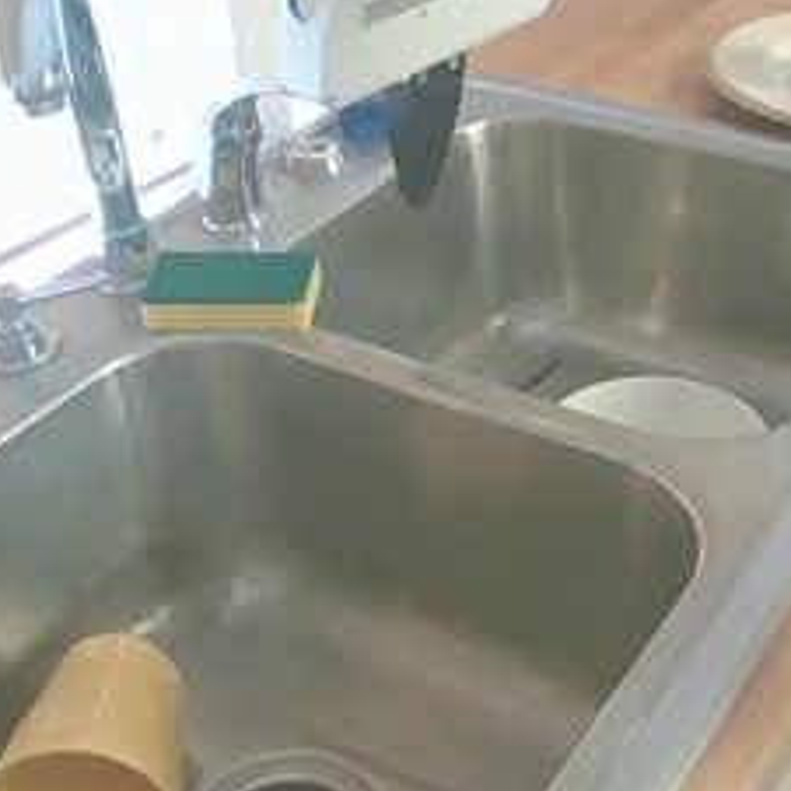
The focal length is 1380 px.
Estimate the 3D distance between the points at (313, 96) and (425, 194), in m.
0.133
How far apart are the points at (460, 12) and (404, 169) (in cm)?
10.5
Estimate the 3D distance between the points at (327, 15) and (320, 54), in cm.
2.0
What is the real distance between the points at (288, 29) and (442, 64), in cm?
11.4
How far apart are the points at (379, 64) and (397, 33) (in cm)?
2.0
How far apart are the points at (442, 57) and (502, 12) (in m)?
0.048
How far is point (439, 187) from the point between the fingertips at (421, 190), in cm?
1.3
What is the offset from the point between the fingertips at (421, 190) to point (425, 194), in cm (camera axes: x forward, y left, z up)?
-1.4, -0.3, -0.4
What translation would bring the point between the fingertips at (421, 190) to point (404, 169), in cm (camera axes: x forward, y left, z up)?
-1.7, 1.0, 1.1
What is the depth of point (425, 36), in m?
0.765
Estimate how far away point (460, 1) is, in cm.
77.6
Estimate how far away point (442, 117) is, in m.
0.821
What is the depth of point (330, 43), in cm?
70.9
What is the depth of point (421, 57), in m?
0.770
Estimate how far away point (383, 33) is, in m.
0.737
